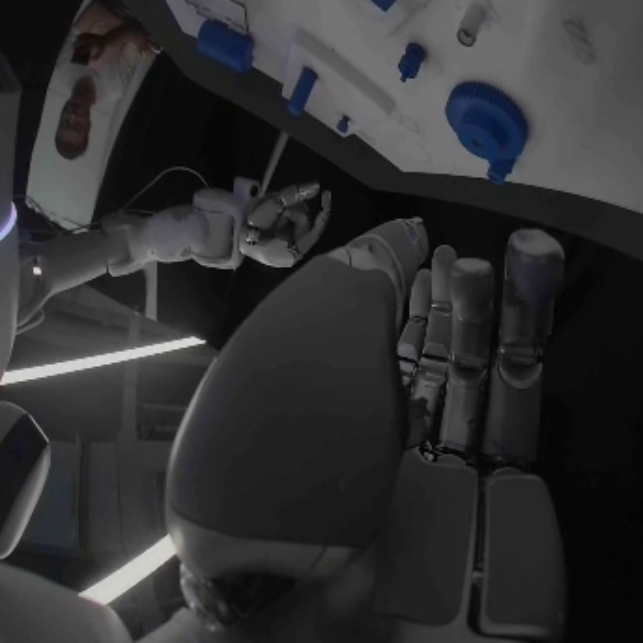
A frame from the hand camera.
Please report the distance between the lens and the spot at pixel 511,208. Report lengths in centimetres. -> roughly 25.9 centimeters
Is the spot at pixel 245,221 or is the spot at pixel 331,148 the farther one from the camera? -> the spot at pixel 331,148
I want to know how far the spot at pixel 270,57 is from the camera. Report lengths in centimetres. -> roughly 22.7 centimeters
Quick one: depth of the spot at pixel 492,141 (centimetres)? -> roughly 12.7 centimeters
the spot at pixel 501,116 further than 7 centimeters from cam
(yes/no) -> yes
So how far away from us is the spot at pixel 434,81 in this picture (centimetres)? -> roughly 13.9 centimeters
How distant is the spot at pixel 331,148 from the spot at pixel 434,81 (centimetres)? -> roughly 43.0 centimeters
